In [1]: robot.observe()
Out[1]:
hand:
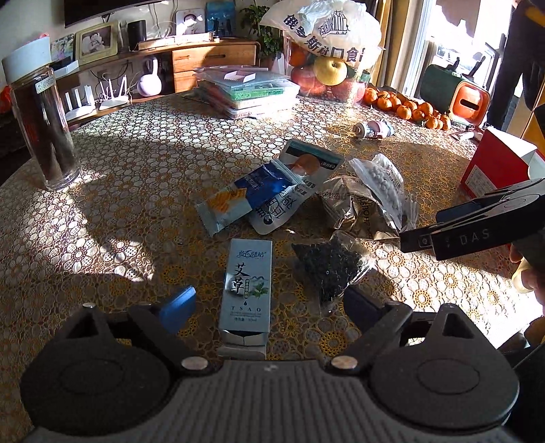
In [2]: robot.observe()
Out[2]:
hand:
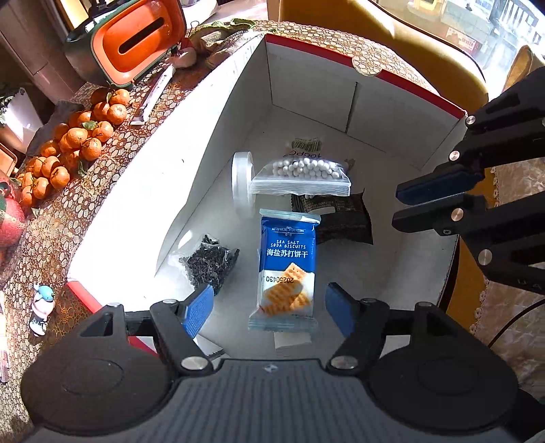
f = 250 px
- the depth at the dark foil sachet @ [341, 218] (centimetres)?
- 21.6 cm
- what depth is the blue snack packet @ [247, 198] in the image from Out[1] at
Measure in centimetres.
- 22.3 cm
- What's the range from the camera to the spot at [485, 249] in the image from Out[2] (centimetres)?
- 8.0 cm
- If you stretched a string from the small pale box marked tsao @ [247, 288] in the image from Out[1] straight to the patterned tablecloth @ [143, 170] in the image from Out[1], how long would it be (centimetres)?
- 22.6 cm
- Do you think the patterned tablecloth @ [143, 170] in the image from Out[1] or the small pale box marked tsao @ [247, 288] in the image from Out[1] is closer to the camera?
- the small pale box marked tsao
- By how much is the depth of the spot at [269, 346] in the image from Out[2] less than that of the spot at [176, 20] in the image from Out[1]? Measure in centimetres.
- 100.8 cm
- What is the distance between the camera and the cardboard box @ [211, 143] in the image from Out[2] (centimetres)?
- 23.3 cm
